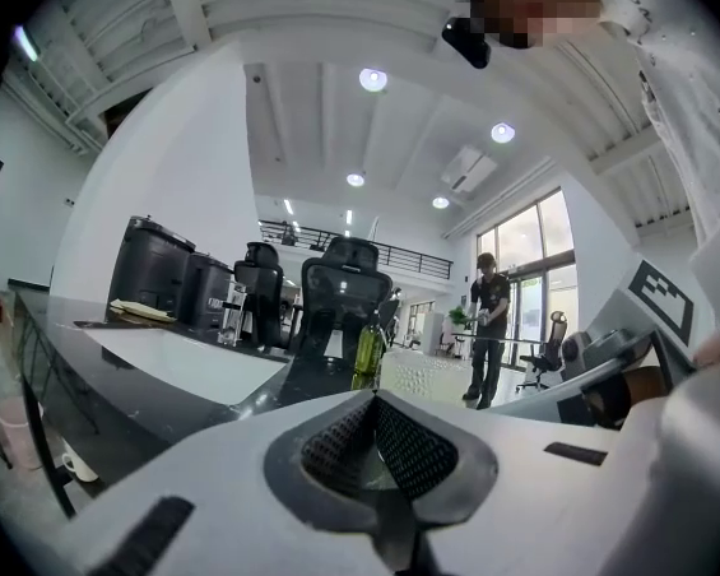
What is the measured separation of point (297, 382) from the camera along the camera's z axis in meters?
0.336

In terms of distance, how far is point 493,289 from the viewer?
161.7 centimetres

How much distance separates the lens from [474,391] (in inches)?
74.04

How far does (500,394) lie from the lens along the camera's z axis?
1984 millimetres

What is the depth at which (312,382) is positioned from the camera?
13.81 inches
